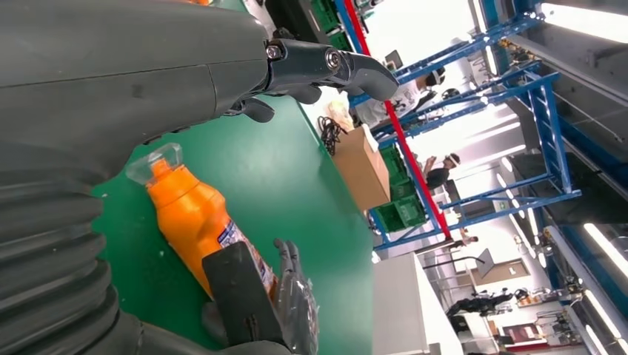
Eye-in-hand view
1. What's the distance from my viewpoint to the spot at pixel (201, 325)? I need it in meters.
0.375 m.
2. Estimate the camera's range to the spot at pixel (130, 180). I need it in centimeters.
35.8 cm.
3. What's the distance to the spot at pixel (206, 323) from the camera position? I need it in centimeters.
37.4 cm.
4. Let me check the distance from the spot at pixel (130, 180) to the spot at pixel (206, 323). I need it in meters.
0.187 m.
